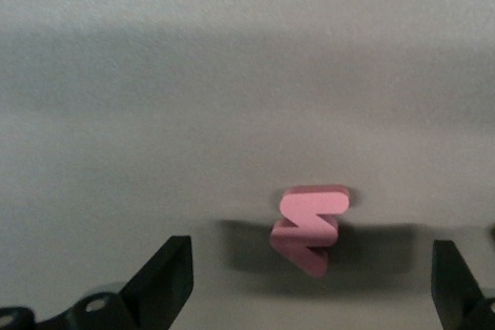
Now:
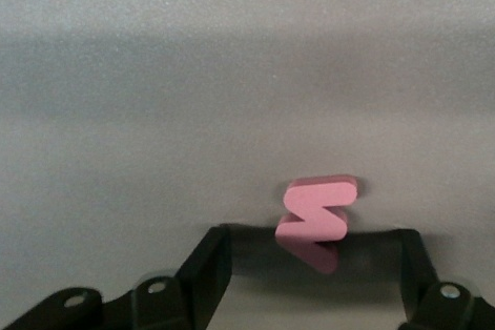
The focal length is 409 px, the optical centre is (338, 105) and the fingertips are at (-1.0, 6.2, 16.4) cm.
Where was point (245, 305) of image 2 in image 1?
[235, 297]
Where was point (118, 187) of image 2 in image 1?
[122, 186]
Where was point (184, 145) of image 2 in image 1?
[187, 149]
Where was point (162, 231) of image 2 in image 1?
[162, 229]
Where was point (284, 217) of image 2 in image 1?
[279, 221]
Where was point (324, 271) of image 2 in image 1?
[314, 275]
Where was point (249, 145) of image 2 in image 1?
[249, 152]
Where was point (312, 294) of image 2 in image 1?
[301, 292]
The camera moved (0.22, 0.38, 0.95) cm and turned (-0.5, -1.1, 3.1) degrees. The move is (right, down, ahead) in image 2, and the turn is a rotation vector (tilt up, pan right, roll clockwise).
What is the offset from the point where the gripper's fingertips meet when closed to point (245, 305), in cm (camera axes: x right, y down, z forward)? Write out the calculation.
Same point in image 1: (235, 297)
Lens distortion: small
Corrected for the turn = (235, 297) rotated by (0.5, 1.1, -3.1) degrees = (254, 297)
Shift in x = 254 - 245 = 9 px, too small to triangulate
Depth by eye: about 15.7 cm
Right of the camera = (x - centre x) * depth / focal length = (245 - 338) * 15.7 / 409 = -3.6 cm
Down from the camera = (y - centre y) * depth / focal length = (305 - 105) * 15.7 / 409 = 7.7 cm
From the fingertips = (right, down, depth) - fingertips = (-3.6, 7.7, 15.7) - (-1.0, 6.2, 16.4) = (-2.6, 1.5, -0.7) cm
Between the fingers? maybe
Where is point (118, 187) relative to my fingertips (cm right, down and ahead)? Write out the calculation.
Same point in image 1: (122, 186)
Lens distortion: small
Corrected for the turn = (122, 186) rotated by (0.5, 1.1, -3.1) degrees = (137, 193)
Shift in x = 137 - 118 = 19 px
Pixels from centre = 137 - 338 = -201 px
Depth = (focal length * move right - pixels from centre * move ahead) / shift = (409 * 0.22 - (-201) * 0.95) / 19 = (89.98 - (-190.95)) / 19 = 280.93 / 19 = 14.8 cm
Right of the camera = (x - centre x) * depth / focal length = (118 - 338) * 14.8 / 409 = -8.0 cm
Down from the camera = (y - centre y) * depth / focal length = (187 - 105) * 14.8 / 409 = 3.0 cm
From the fingertips = (right, down, depth) - fingertips = (-8.0, 3.0, 14.8) - (-1.0, 6.2, 16.4) = (-7.0, -3.2, -1.6) cm
Between the fingers? no
